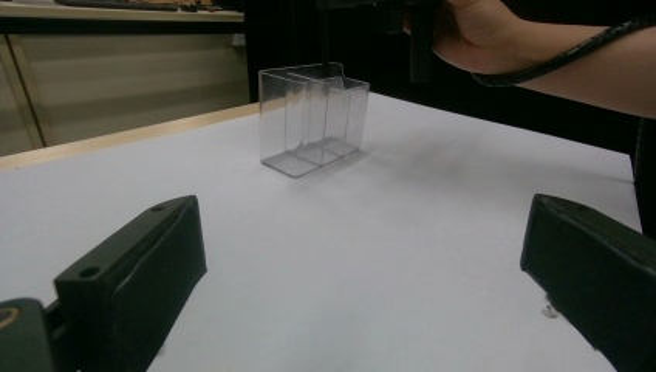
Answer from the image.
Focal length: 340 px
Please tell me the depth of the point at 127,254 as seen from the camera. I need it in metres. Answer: 0.063 m.
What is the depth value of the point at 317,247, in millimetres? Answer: 260 mm.
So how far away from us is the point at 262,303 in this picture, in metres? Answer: 0.207 m.
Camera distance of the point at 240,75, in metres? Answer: 1.828 m.
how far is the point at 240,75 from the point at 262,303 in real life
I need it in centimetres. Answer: 181.1 cm.
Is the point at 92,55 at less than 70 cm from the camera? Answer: No.
